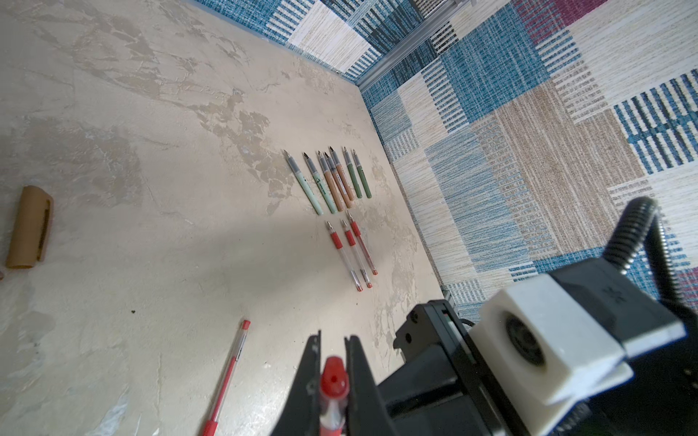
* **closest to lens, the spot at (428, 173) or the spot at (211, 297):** spot at (211, 297)
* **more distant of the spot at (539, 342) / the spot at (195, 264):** spot at (195, 264)
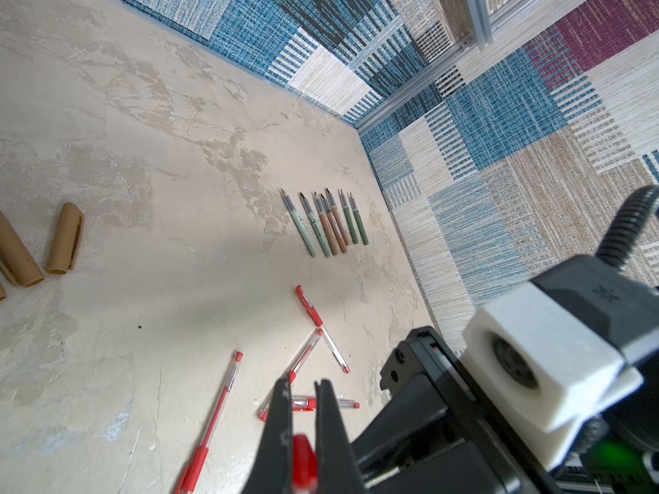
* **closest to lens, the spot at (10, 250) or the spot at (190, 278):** spot at (10, 250)
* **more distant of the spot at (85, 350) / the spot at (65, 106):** spot at (65, 106)
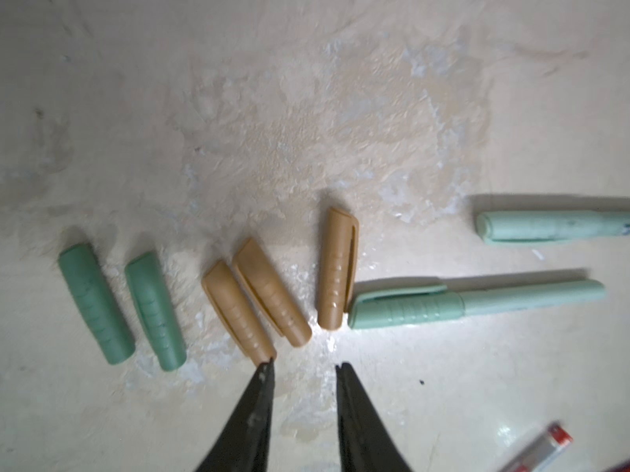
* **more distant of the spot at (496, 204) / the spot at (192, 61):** spot at (496, 204)
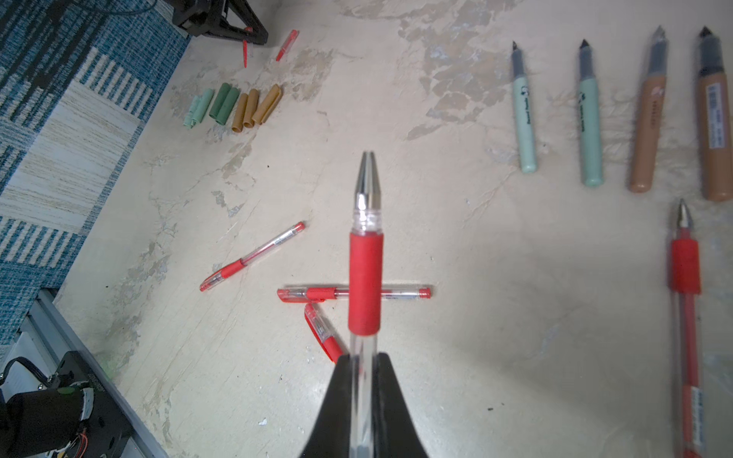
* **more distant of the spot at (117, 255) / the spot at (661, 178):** spot at (117, 255)
